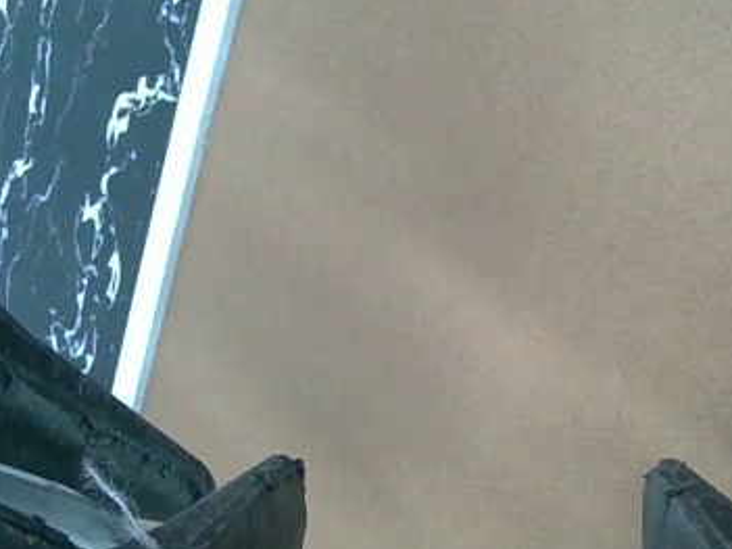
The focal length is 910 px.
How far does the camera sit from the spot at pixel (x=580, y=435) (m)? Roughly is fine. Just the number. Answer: 0.24
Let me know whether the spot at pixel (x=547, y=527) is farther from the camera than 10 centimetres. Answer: Yes
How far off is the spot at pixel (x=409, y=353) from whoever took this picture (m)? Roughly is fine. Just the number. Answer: 0.29
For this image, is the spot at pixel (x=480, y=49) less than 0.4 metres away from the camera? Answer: Yes
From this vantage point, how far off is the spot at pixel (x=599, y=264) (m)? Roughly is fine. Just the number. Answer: 0.24
